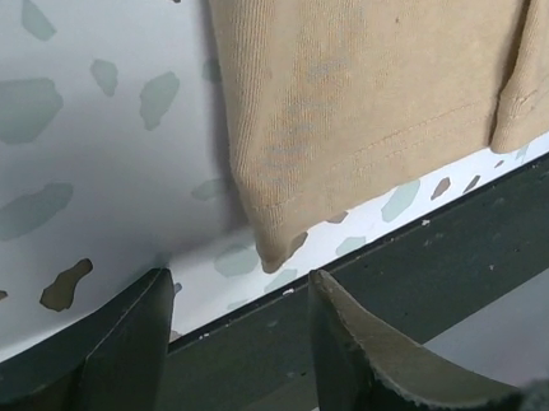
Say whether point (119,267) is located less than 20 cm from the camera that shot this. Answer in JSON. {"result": true}
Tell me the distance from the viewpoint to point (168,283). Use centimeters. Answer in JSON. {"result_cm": 13.6}
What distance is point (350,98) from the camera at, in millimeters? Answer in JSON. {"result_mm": 142}
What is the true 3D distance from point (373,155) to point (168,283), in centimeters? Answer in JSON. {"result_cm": 7.7}
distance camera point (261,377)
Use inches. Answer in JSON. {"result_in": 8.5}
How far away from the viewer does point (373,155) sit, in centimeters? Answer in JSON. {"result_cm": 16.3}
